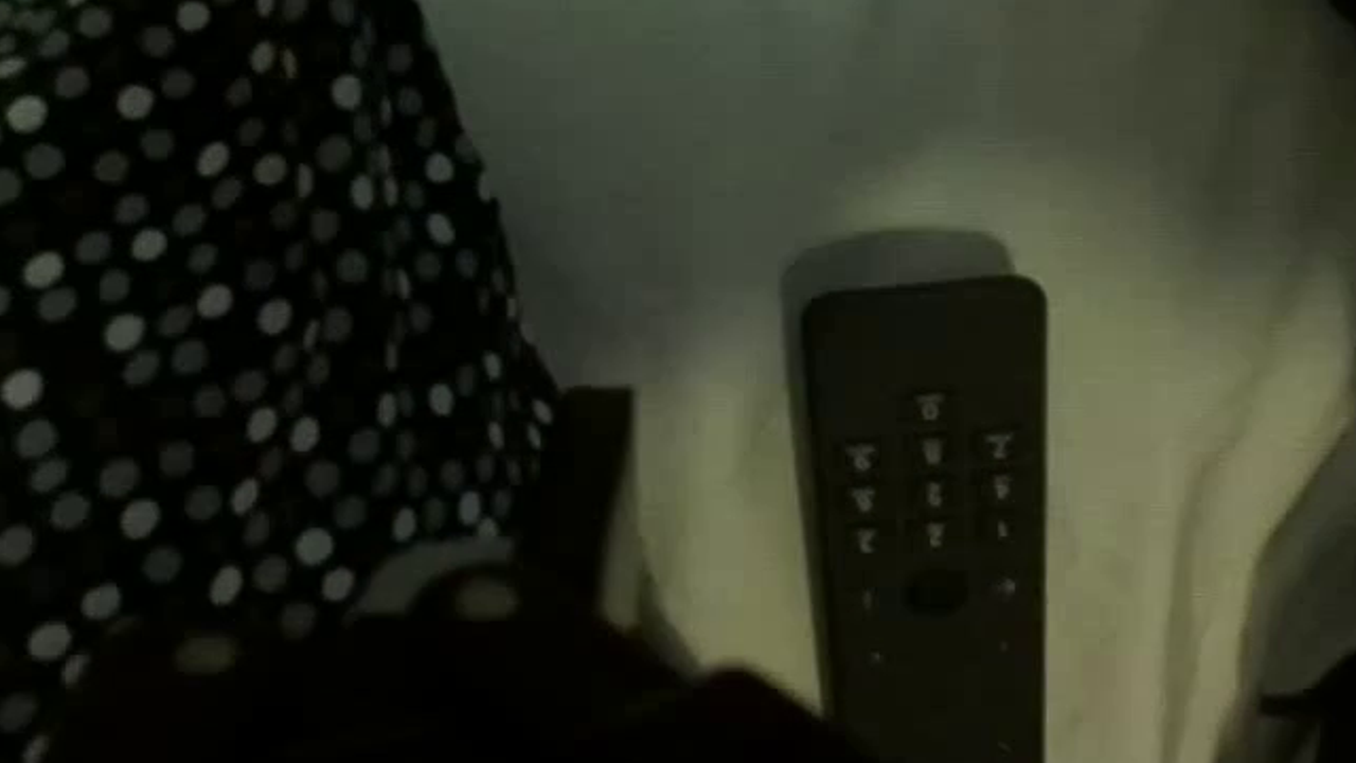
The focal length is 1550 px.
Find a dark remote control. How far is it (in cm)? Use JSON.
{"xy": [918, 352], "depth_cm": 30.8}
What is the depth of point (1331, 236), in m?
0.307
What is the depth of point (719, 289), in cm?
31.3
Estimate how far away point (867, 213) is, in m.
0.308
